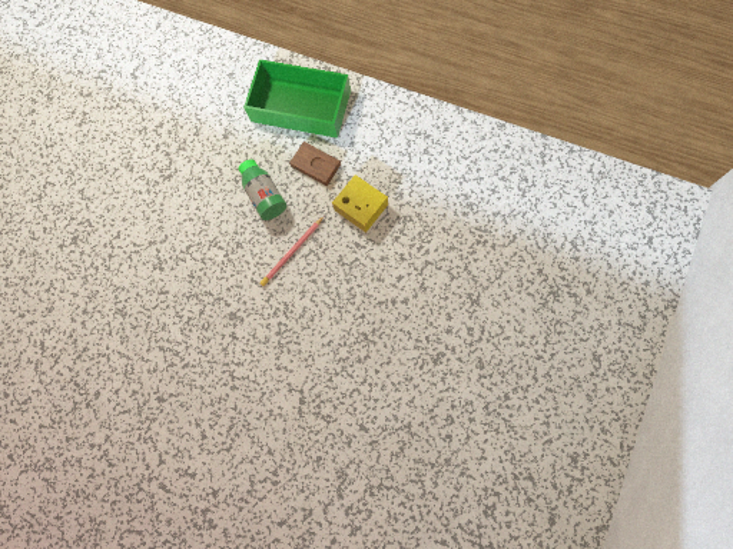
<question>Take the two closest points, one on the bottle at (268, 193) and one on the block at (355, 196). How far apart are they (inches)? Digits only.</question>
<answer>2.8</answer>
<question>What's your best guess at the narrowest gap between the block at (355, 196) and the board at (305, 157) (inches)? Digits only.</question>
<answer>1.4</answer>
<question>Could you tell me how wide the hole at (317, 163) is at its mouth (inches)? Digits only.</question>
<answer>0.9</answer>
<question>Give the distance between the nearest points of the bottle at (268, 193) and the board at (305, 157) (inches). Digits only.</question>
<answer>1.5</answer>
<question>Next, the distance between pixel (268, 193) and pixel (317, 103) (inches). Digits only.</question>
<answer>7.5</answer>
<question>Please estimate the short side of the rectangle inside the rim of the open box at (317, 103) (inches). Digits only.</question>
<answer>3.2</answer>
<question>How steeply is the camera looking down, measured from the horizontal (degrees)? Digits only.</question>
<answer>75</answer>
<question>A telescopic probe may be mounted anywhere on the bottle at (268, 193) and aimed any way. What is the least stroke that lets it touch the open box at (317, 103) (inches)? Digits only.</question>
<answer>3.0</answer>
